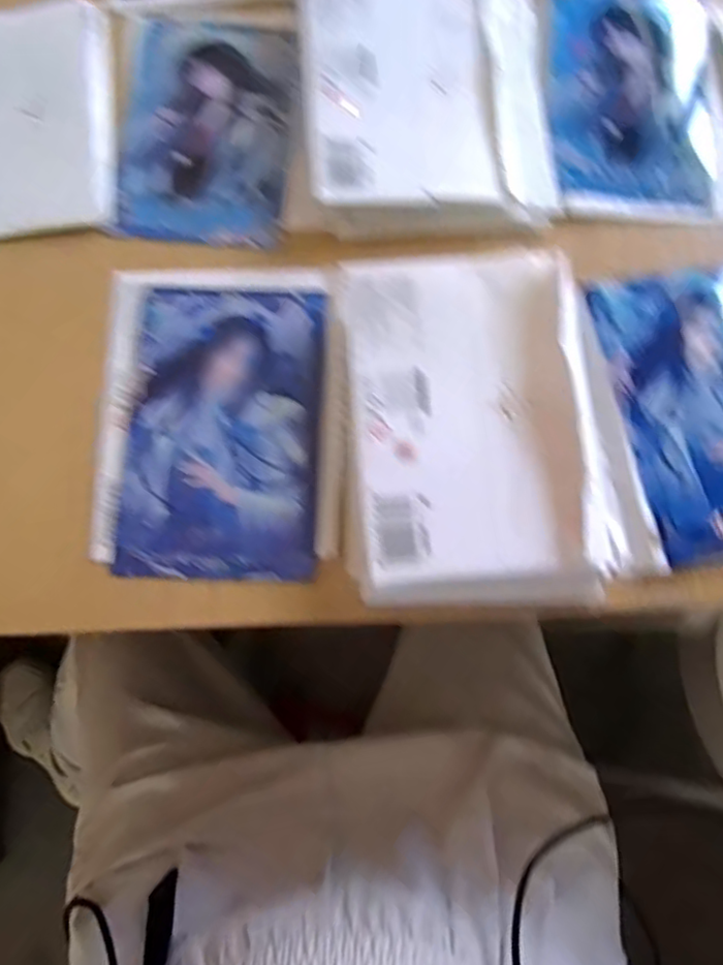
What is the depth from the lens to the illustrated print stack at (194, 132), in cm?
42.7
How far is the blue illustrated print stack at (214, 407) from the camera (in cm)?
37.3
